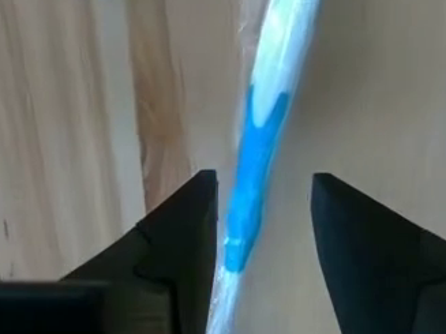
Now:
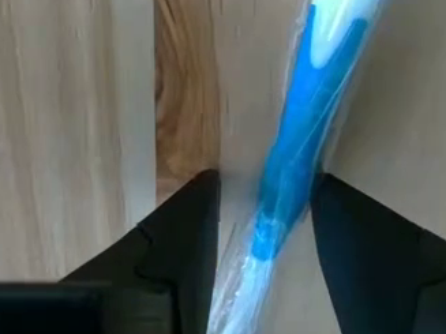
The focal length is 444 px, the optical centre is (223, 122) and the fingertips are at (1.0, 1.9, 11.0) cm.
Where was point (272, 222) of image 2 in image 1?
[237, 241]
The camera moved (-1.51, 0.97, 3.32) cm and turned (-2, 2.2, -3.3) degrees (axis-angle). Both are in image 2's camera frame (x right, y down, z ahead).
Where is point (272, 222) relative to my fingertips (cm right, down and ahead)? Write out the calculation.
Same point in image 1: (237, 241)
Lens distortion: small
Corrected for the turn = (237, 241) rotated by (2, -2.2, 3.3) degrees = (214, 225)
Shift in x = 214 - 272 = -58 px
Pixels from centre = 214 - 223 = -9 px
Depth = (focal length * move right - pixels from centre * move ahead) / shift = (444 * (-1.51) - (-9) * 3.32) / (-58) = (-670.44 - (-29.88)) / (-58) = -640.56 / (-58) = 11.0 cm
Right of the camera = (x - centre x) * depth / focal length = (272 - 223) * 11.0 / 444 = 1.2 cm
Down from the camera = (y - centre y) * depth / focal length = (222 - 122) * 11.0 / 444 = 2.5 cm
From the fingertips = (right, down, depth) - fingertips = (1.2, 2.5, 11.0) - (1.0, 1.9, 11.0) = (0.2, 0.6, 0.0) cm
Is that point where the fingertips would close? yes
